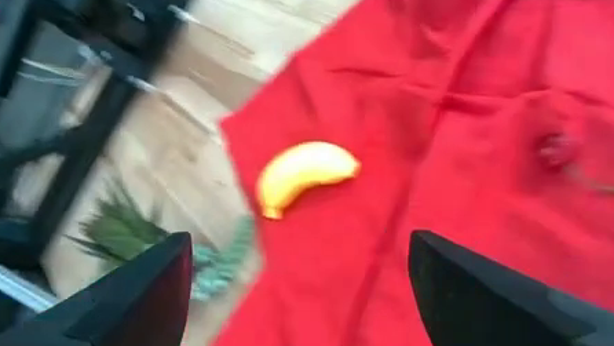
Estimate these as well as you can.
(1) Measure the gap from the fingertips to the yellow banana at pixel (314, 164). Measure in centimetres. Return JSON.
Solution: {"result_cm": 26.1}
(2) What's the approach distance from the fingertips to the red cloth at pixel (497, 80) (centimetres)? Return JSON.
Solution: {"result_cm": 21.3}
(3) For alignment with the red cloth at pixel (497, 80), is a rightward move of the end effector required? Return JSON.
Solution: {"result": true}
